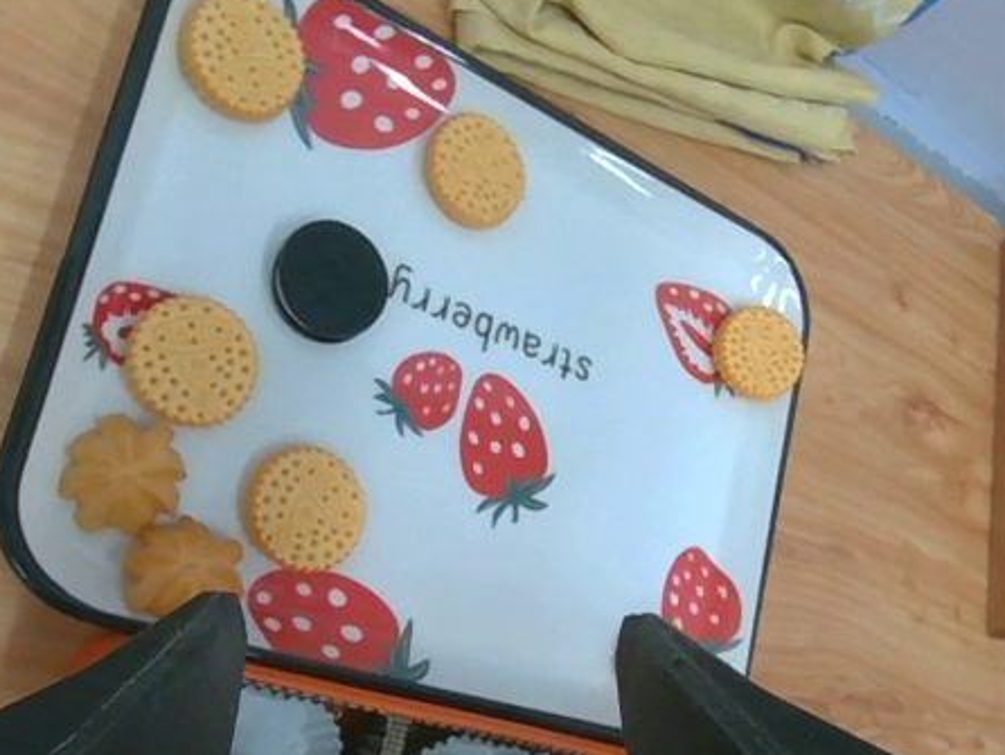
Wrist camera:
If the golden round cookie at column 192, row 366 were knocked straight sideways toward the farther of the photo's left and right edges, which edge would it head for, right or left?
Right

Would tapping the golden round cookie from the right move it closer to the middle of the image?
No

